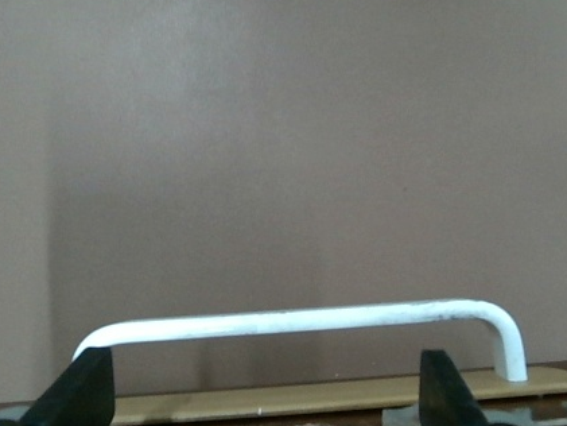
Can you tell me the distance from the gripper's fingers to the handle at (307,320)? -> Approx. 1.9 inches
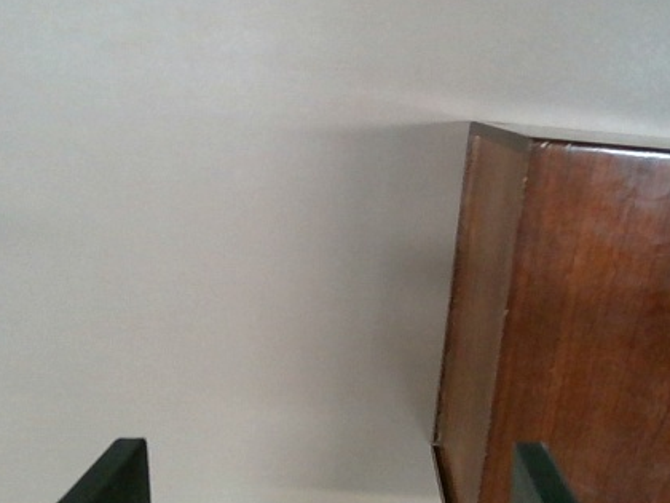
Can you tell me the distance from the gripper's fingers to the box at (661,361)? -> Approx. 12.8 inches
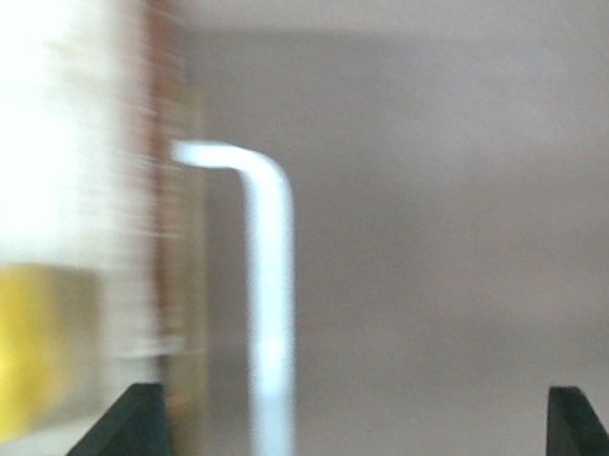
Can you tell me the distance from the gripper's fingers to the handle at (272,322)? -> Approx. 8.6 inches
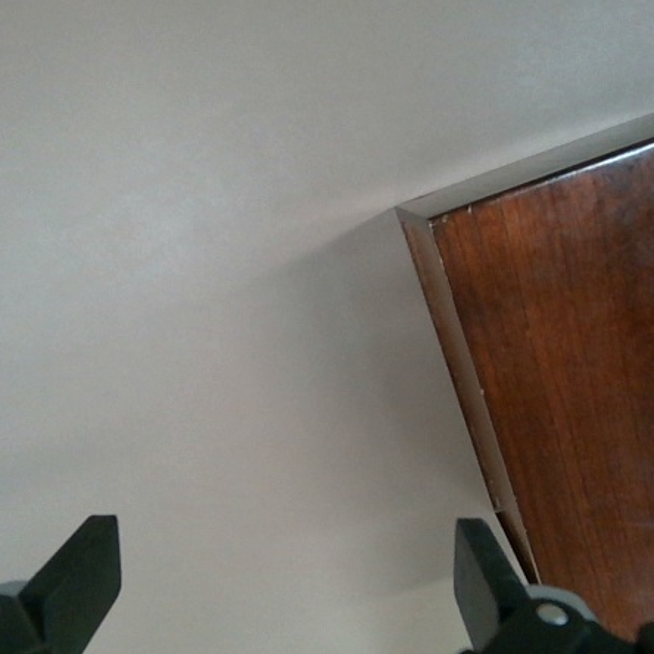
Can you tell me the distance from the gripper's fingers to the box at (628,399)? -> Approx. 11.0 inches
